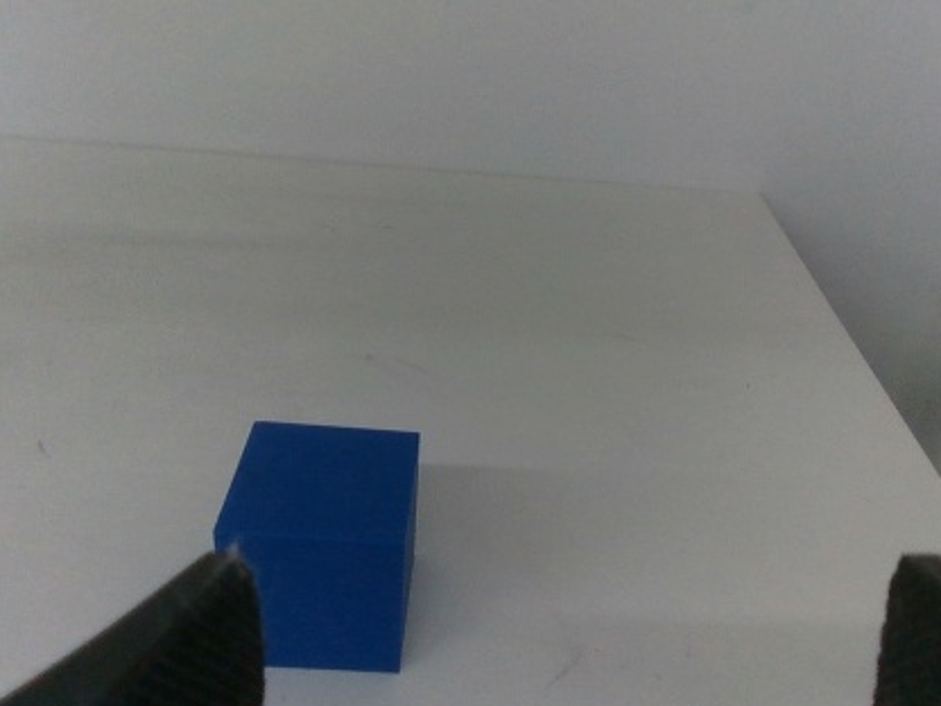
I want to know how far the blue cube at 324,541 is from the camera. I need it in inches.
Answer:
10.5 in
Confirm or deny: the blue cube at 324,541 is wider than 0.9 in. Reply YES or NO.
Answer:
YES
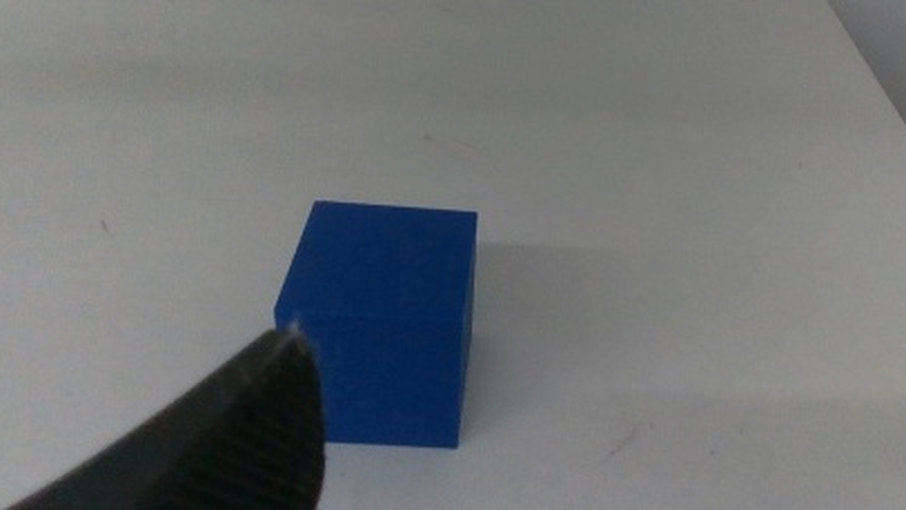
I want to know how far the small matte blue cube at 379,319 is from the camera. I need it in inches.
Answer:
10.5 in
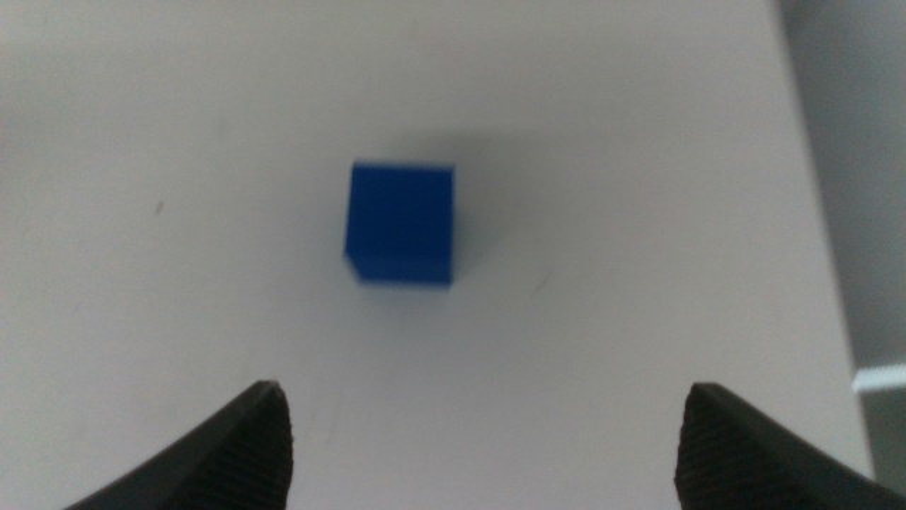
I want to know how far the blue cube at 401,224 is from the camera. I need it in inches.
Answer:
11.7 in
